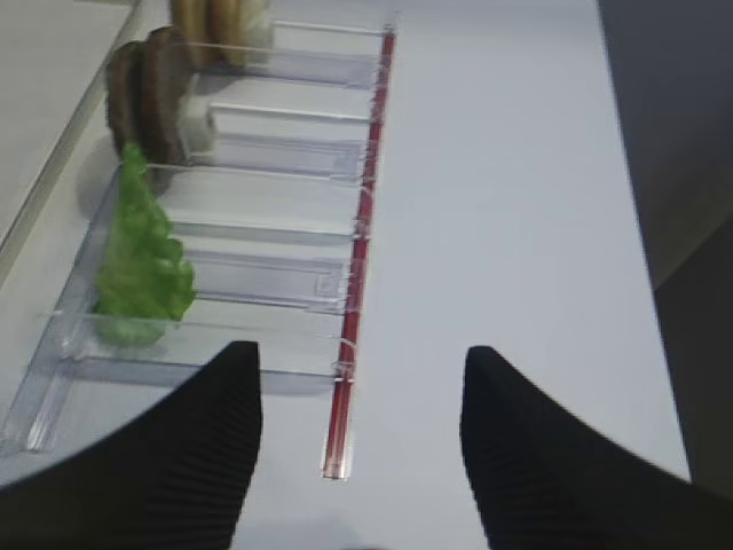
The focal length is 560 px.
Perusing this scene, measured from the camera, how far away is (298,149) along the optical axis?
441mm

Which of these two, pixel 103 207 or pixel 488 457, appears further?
pixel 103 207

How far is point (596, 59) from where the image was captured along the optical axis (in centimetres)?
51.8

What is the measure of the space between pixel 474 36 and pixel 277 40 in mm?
183

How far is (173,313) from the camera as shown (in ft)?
1.034

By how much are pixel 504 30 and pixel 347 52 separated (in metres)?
0.153

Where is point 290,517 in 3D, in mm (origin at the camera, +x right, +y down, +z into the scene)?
(-42, 138, 300)

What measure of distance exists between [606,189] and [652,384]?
156 mm

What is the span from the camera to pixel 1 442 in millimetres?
314

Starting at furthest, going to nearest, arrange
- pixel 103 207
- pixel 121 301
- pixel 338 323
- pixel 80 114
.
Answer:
1. pixel 80 114
2. pixel 103 207
3. pixel 338 323
4. pixel 121 301

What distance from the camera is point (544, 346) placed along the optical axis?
36.2 cm

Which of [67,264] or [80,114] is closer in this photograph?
[67,264]

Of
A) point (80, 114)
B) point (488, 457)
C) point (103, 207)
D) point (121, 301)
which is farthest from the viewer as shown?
point (80, 114)

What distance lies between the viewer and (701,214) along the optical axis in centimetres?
96.7

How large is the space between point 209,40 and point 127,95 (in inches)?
4.76

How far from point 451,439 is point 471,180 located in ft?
0.655

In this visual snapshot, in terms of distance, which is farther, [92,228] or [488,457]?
[92,228]

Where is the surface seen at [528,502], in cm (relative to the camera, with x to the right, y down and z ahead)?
(2.3, 3.5, 8.1)

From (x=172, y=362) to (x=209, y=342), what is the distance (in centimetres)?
2.4

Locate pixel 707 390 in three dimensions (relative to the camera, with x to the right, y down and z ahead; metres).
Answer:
(0.568, 0.223, 0.949)

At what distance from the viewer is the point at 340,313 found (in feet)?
1.202

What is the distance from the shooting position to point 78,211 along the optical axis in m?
0.400

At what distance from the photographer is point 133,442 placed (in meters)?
0.076
